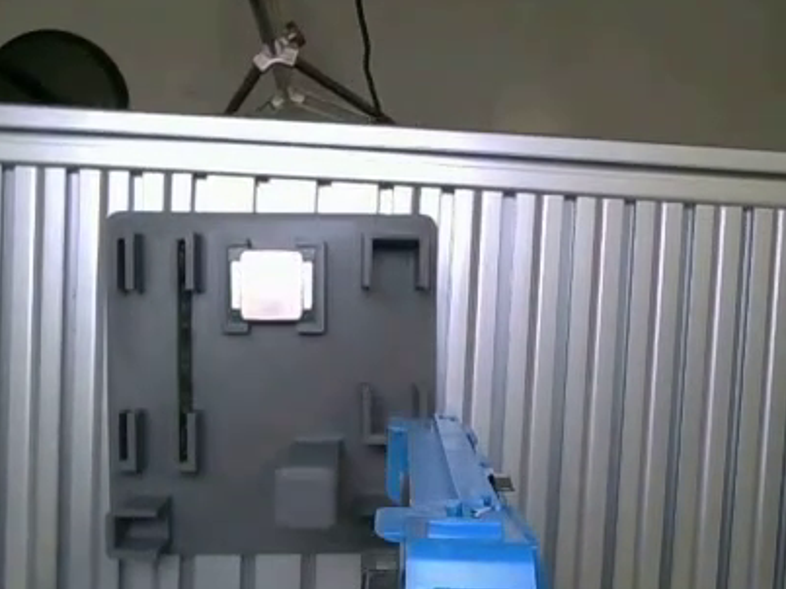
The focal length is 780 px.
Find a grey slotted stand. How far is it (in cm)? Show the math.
Pixel: (274, 336)
Endpoints: (269, 217), (269, 550)
Size in pixels = 550 - 217 = 333 px
Actual size ≈ 20.9 cm
Distance = focal length * actual size / size in pixels = 780 * 20.9 / 333 = 49.0 cm
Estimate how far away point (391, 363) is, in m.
0.488
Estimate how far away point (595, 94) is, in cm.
133.7
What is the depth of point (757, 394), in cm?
51.7
